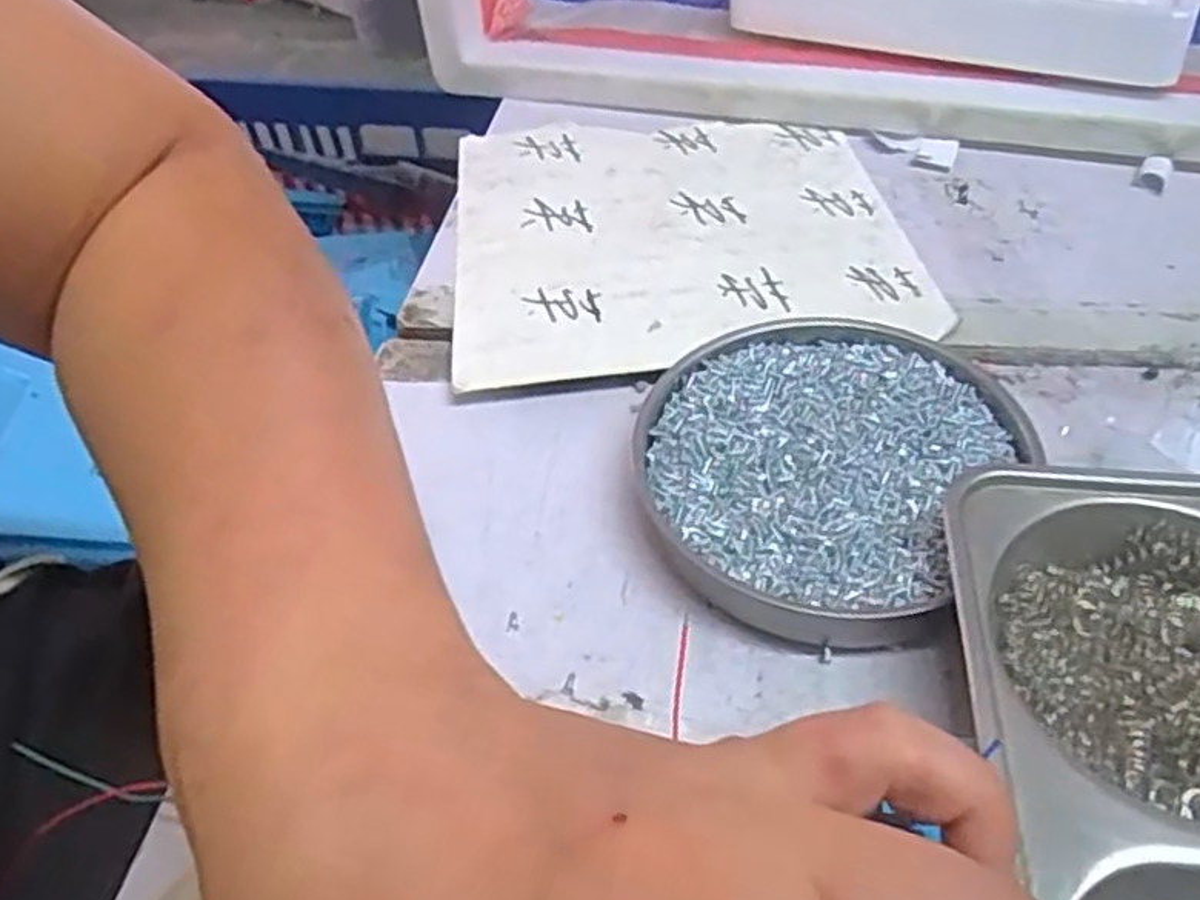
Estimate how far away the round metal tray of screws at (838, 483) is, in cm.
34.3
